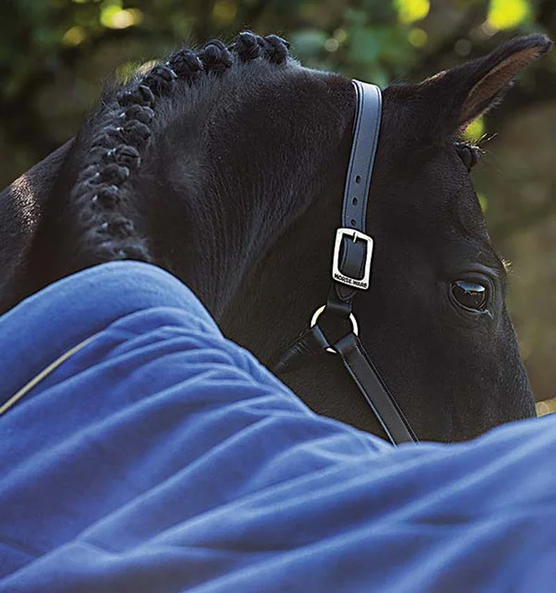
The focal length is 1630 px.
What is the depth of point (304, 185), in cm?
173.9
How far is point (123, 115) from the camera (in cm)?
164.0
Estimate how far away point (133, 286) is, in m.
1.267
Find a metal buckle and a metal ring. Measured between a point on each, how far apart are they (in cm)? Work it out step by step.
Metal buckle: pixel (368, 258), depth ≈ 173.0 cm
Metal ring: pixel (320, 313), depth ≈ 173.8 cm
Gap across the image ≈ 7.7 cm
Depth gap = 173.8 − 173.0 = 0.8 cm
Total distance = √(gap across the image² + depth gap²) = √(7.7² + 0.8²) = 7.7 cm
